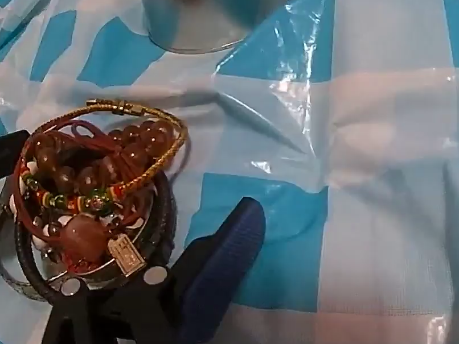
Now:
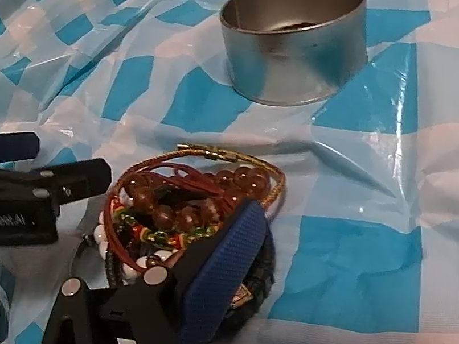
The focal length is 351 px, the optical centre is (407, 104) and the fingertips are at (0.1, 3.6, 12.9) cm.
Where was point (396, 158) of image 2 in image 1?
[306, 109]
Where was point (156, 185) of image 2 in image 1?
[62, 145]
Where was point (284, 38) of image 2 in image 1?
out of view
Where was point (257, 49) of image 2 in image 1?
out of view
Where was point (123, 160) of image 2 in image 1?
[39, 122]
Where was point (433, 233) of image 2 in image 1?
[341, 195]
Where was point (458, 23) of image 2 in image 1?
out of view
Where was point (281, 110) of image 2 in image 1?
[191, 58]
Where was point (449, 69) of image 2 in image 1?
[371, 13]
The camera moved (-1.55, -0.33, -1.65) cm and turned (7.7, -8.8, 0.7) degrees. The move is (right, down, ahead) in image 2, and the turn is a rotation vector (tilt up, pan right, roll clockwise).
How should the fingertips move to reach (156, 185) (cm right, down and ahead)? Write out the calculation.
Same point in image 1: (62, 145)
Lens distortion: too large to triangulate
Depth ~ 12.2 cm
Right of the camera ~ -10.9 cm
Down from the camera ~ 3.5 cm
From the fingertips = (right, down, depth) - fingertips = (-10.9, 3.5, 12.2) - (0.1, 3.6, 12.9) = (-11.0, -0.1, -0.7) cm
Between the fingers? no
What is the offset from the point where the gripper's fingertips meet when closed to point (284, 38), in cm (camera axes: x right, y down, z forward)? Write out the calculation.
Same point in image 1: out of view, so can't triangulate
Depth ~ 17.9 cm
Right of the camera ~ -6.6 cm
Down from the camera ~ -3.6 cm
From the fingertips = (right, down, depth) - fingertips = (-6.6, -3.6, 17.9) - (0.1, 3.6, 12.9) = (-6.7, -7.2, 5.0) cm
Between the fingers? no
